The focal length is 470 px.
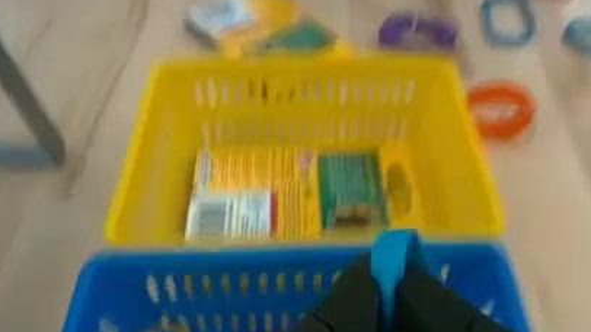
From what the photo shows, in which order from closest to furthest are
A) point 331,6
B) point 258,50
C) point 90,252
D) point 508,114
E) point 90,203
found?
point 90,252
point 90,203
point 508,114
point 258,50
point 331,6

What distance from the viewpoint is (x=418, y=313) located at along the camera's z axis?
73 mm

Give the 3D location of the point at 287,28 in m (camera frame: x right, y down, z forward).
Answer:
(-0.005, -0.099, 0.350)

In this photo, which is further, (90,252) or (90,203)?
(90,203)

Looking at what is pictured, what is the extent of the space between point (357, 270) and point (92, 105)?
0.879 feet

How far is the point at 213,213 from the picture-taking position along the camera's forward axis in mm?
238

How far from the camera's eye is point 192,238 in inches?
9.01

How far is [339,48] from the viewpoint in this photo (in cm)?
33.7

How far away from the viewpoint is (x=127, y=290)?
17.7 centimetres

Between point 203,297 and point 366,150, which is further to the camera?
point 366,150

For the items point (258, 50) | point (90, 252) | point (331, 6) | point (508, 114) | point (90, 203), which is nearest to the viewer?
point (90, 252)

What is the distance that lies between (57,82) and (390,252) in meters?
0.301

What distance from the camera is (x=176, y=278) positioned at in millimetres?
177

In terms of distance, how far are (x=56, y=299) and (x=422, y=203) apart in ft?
0.596

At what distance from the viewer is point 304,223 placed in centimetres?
23.3

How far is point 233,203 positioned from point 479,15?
262 millimetres

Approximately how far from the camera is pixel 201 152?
0.266 metres

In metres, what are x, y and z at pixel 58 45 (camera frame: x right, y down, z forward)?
(-0.169, -0.086, 0.358)

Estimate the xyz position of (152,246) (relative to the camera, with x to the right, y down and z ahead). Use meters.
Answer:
(-0.051, 0.029, 0.174)

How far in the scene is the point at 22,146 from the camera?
0.289 meters

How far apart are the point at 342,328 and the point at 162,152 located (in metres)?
0.179

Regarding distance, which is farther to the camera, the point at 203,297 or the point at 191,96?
the point at 191,96

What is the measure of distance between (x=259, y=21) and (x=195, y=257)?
9.14 inches
